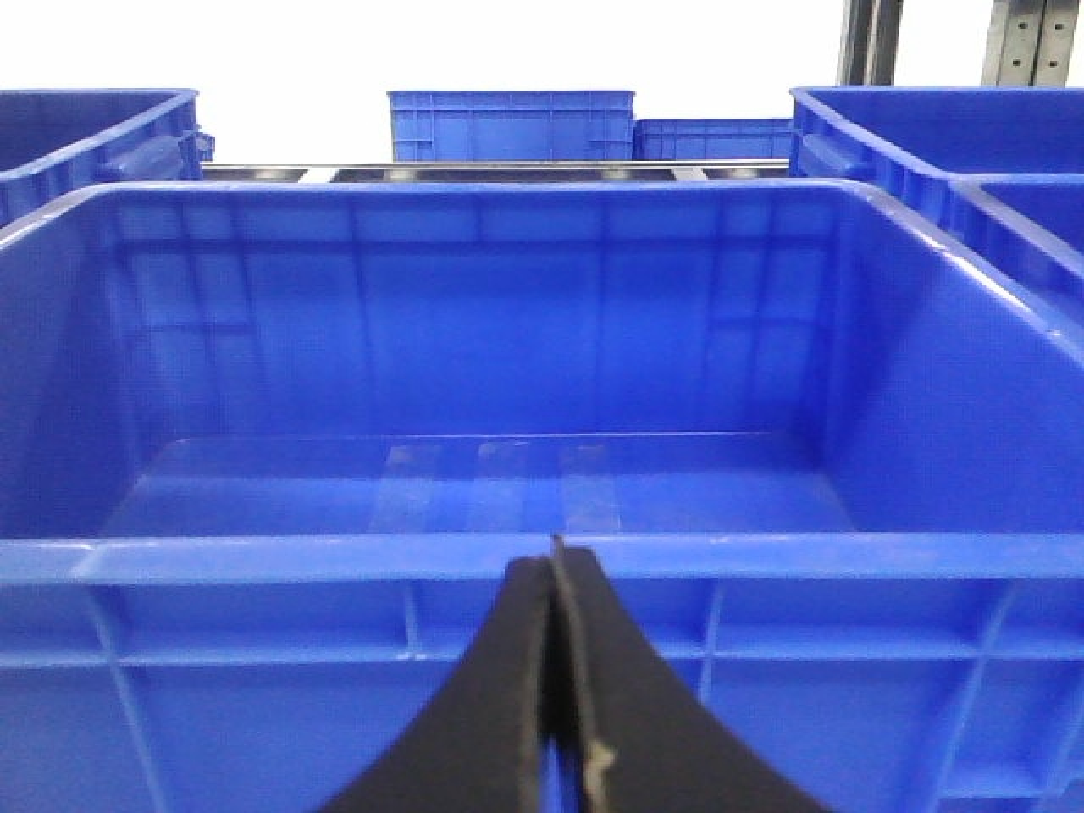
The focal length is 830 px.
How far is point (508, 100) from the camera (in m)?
1.471
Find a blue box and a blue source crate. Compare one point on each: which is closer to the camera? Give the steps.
Blue box: pixel (122, 144), depth ≈ 59.7 cm
Blue source crate: pixel (585, 126), depth ≈ 148.2 cm
Comparison: 59.7 < 148.2
Closer: blue box
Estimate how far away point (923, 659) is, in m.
0.197
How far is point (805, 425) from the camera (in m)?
0.515
